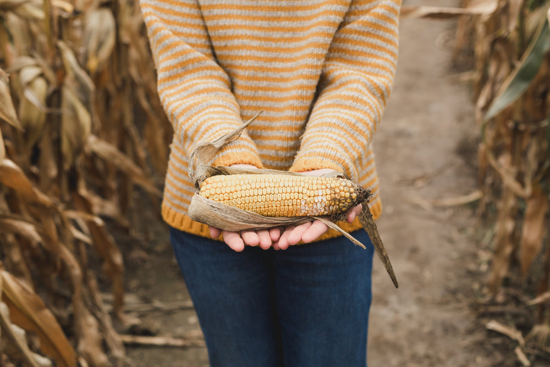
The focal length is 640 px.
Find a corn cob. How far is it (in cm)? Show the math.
Pixel: (285, 194)
Opposite edges: (201, 189), (367, 199)
Span in the image = √((367 − 201)² + (199 − 189)²) = 166 px
True span ≈ 18.0 cm
Distance = focal length × true span ÷ span in the image = 640 × 18.0 ÷ 166 = 69.4 cm
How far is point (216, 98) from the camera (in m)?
0.764
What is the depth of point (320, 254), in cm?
77.6
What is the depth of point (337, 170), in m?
0.706
